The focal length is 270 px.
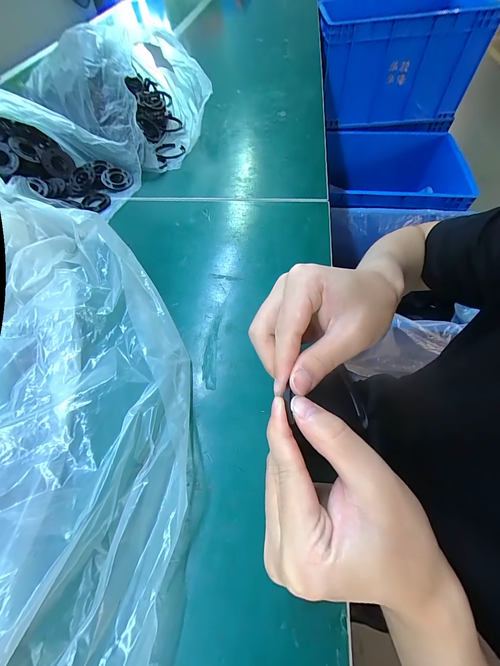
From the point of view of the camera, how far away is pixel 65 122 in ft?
1.067

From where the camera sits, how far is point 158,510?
0.190 m

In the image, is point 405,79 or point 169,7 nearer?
point 405,79

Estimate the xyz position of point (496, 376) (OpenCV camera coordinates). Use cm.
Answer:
(21.1, 3.7, 22.8)

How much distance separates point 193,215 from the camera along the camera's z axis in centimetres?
36.7

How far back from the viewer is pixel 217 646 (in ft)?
0.515

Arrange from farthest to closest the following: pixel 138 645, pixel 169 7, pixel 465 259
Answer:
1. pixel 169 7
2. pixel 465 259
3. pixel 138 645

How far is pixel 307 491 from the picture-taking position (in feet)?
0.422

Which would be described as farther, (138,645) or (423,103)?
(423,103)

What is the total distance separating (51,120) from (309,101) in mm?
463

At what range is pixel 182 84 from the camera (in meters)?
0.451

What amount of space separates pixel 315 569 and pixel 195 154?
551 mm

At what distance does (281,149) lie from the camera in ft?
1.436

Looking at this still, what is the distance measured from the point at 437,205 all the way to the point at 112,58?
0.896 meters

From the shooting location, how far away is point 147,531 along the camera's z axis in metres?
0.180

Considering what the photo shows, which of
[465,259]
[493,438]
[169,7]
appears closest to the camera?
[493,438]

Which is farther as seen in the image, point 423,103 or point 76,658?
point 423,103

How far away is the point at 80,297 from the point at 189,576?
0.245m

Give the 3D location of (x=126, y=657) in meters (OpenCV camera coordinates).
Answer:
(-0.068, 0.179, 0.148)

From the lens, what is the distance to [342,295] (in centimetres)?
17.2

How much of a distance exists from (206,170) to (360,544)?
19.36 inches

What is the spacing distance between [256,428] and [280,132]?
0.510 metres

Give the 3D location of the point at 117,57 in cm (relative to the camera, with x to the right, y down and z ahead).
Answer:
(-17.4, -36.2, 35.0)
